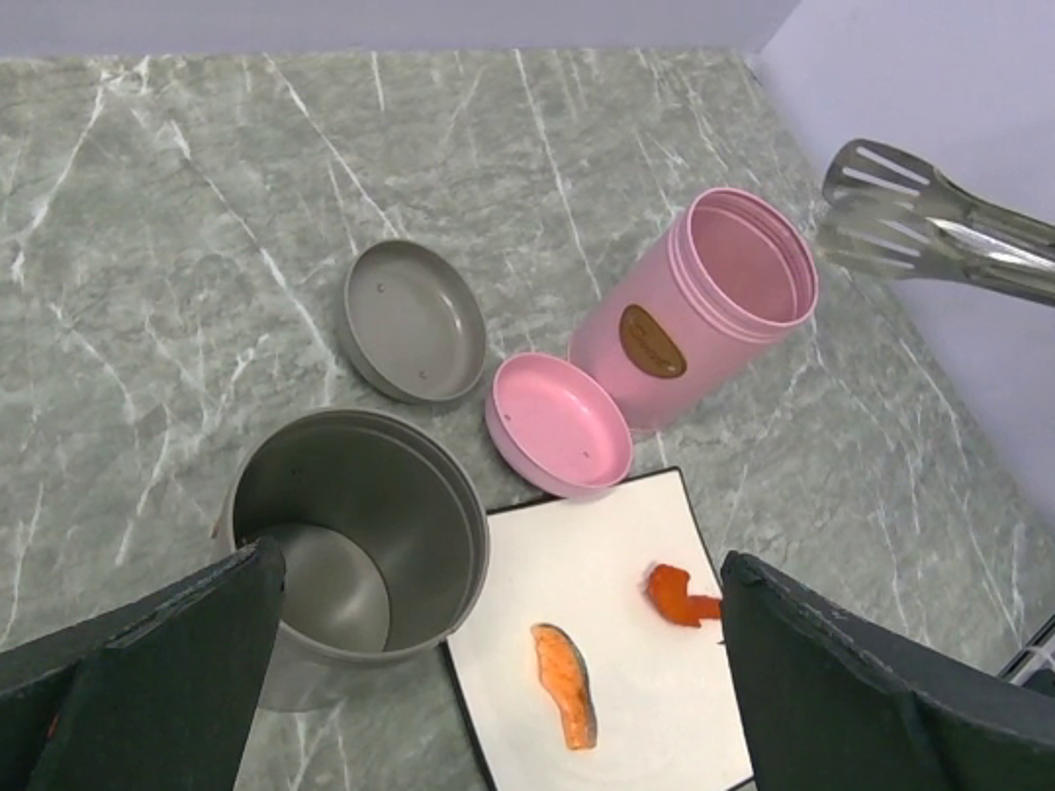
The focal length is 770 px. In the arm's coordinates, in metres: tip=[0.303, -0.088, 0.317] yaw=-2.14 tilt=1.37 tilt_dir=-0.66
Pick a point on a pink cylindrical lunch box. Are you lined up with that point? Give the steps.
Pink cylindrical lunch box: at (660, 347)
Where the gripper would land if lowered straight down: (274, 748)
Error right in the picture ≈ 0.191 m
Error up in the picture ≈ 0.254 m
Picture right, in the arm's axes = (cos(yaw), sin(yaw)) = (cos(-2.14), sin(-2.14)) = (-0.539, -0.842)
Picture up, in the arm's axes = (-sin(yaw), cos(yaw)) = (0.842, -0.539)
Move = error right × picture right + error up × picture up = 0.191 × (-0.539, -0.842) + 0.254 × (0.842, -0.539) = (0.111, -0.298) m
Target = tip + move = (0.303, -0.088) + (0.111, -0.298) = (0.414, -0.386) m
Length of the move = √(0.111² + (-0.298)²) = 0.318 m
Lined up (within 0.02 m)? 0.318 ≥ 0.02, so no
